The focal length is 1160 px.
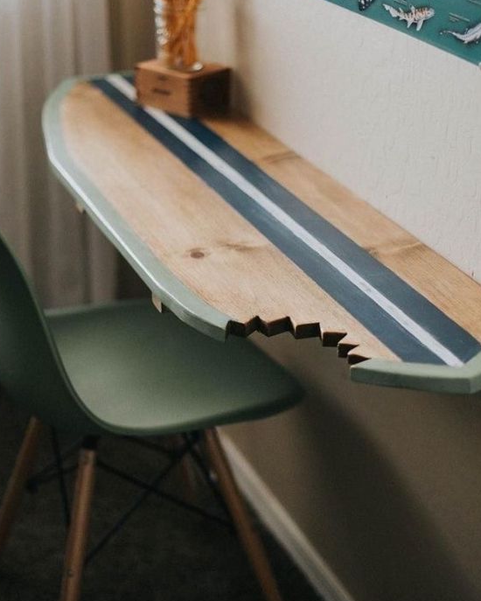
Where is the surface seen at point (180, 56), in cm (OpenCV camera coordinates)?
(-12, -50, 238)

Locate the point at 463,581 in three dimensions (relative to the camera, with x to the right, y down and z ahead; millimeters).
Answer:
(355, 446, 1846)

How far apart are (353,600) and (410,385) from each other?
931 millimetres

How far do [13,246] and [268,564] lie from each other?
3.77ft

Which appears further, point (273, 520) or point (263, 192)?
point (273, 520)

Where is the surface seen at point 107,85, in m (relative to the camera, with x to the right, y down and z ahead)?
(-0.29, -0.47, 2.54)

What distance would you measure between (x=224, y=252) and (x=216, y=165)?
1.21 ft

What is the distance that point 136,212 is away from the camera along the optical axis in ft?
6.32

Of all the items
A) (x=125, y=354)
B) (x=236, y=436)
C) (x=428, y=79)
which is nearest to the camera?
(x=428, y=79)

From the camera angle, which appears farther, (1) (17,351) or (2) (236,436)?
(2) (236,436)

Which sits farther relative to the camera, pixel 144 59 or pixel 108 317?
pixel 144 59

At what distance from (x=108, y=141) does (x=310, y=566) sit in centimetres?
94

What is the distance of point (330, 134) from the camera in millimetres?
2034

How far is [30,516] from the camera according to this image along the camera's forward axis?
250 cm

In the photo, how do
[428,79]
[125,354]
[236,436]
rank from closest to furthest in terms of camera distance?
[428,79]
[125,354]
[236,436]

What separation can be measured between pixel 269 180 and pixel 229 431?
32.7 inches

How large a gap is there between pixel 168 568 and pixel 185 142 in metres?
0.86

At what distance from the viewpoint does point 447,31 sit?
64.4 inches

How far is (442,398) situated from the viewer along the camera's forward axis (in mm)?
1789

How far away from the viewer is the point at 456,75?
5.40ft

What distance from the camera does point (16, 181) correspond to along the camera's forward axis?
2812mm

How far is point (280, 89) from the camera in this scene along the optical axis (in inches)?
86.4

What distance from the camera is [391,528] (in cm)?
203
